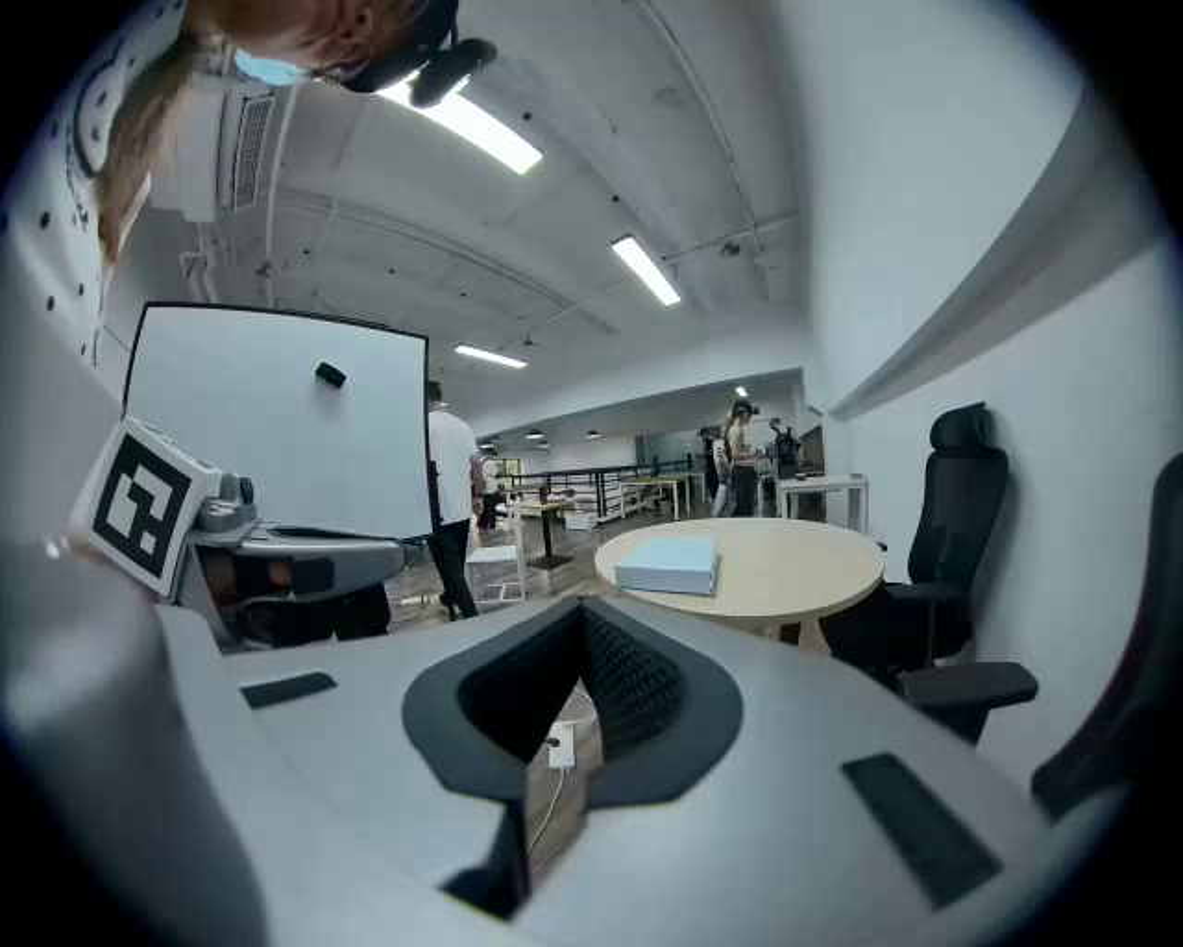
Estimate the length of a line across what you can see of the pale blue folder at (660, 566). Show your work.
Real size ≈ 24.8 cm
Opposite edges: (616, 566), (716, 566)
Size in pixels = 716 - 616 = 100 px
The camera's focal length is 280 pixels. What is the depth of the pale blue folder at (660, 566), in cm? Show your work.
Distance from the camera = focal length × real size / size in pixels = 280 × 24.8 / 100 = 69.4 cm
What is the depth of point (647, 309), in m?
3.91
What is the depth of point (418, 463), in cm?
108.4
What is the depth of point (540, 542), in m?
4.05
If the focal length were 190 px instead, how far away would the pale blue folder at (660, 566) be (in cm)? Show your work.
Distance from the camera = focal length × real size / size in pixels = 190 × 24.8 / 100 = 47.1 cm
